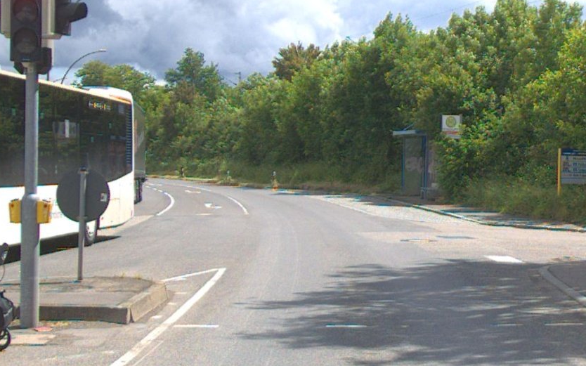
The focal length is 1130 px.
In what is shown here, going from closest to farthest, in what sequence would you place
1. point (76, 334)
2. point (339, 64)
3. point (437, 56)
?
1. point (76, 334)
2. point (437, 56)
3. point (339, 64)

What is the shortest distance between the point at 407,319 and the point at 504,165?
31.9m

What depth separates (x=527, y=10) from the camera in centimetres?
4814

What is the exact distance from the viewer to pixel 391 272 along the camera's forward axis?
16.1 meters

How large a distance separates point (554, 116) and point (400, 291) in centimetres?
2597

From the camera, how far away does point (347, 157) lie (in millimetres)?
71386

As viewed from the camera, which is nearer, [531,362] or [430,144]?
[531,362]

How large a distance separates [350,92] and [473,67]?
16497 millimetres

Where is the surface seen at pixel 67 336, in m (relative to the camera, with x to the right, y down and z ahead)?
(-1.93, 1.27, 10.18)

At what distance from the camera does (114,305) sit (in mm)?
10961

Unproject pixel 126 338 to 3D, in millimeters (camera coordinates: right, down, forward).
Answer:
(-1438, 1289, 10199)

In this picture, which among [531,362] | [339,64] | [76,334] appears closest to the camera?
[531,362]

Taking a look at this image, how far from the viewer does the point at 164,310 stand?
12.1 meters

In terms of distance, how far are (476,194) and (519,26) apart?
9673 mm

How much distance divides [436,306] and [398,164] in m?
49.2

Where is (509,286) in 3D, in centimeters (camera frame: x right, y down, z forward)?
(268, 123, 1390)

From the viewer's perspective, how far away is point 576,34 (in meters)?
37.3

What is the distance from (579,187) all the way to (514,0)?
16643 mm

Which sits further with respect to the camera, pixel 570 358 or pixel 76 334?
pixel 76 334

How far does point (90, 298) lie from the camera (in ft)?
37.9

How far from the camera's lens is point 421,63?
55.1 metres

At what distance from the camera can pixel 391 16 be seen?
206 feet

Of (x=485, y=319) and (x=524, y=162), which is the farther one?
(x=524, y=162)
